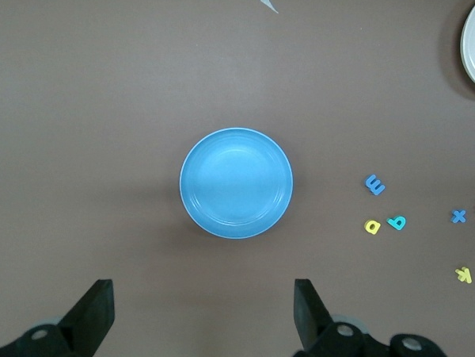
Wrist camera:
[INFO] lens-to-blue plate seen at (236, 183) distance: 0.555 metres
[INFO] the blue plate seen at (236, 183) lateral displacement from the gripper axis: right by 0.032 metres
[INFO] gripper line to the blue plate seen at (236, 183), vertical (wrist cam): up by 0.004 metres
